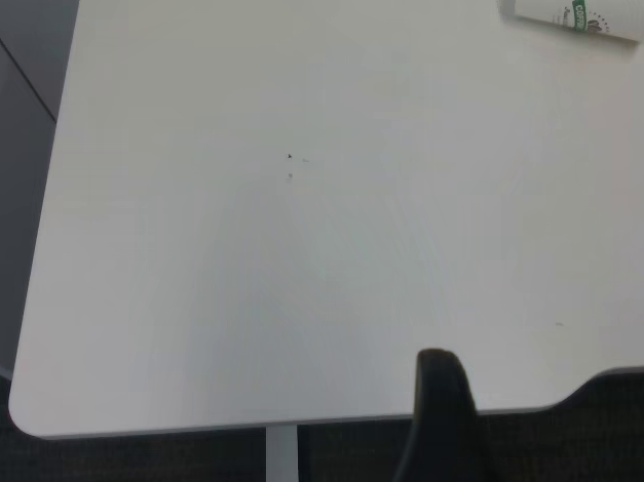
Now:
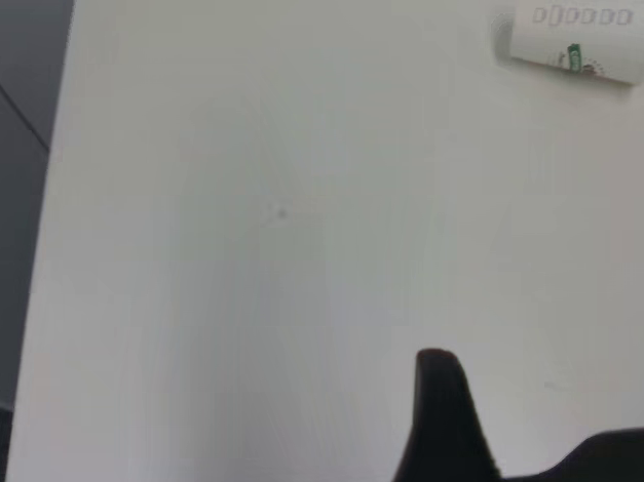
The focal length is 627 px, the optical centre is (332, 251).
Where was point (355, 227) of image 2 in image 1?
[361, 172]
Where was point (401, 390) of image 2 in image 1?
[403, 325]
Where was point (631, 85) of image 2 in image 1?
[636, 42]
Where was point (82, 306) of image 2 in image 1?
[88, 243]
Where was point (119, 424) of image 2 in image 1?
[121, 354]
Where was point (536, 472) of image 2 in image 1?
[540, 405]
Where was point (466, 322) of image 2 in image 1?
[470, 262]
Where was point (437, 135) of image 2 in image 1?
[443, 88]
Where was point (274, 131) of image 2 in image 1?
[282, 83]
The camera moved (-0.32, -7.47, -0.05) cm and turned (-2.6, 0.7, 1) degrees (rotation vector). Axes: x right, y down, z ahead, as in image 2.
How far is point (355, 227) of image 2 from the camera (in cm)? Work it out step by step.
Same point in image 1: (361, 172)
Lens distortion: small
With the camera's turn undone = (361, 172) rotated by (2.6, -0.7, -1) degrees = (352, 143)
Parallax in y = 143 - 227 = -84 px
Pixels from centre = 143 - 251 = -108 px
Depth = (focal length * move down - pixels from centre * move ahead) / parallax = (627 * (-7.47) - (-108) * (-0.05)) / (-84) = (-4683.69 - 5.4) / (-84) = -4689.09 / (-84) = 55.8 cm
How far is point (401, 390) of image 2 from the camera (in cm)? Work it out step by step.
Same point in image 1: (403, 325)
Lens distortion: small
With the camera's turn undone = (403, 325) rotated by (2.6, -0.7, -1) degrees = (396, 295)
Parallax in y = 295 - 390 = -95 px
Pixels from centre = 295 - 251 = 44 px
Depth = (focal length * move down - pixels from centre * move ahead) / parallax = (627 * (-7.47) - 44 * (-0.05)) / (-95) = (-4683.69 - (-2.2)) / (-95) = -4681.49 / (-95) = 49.3 cm
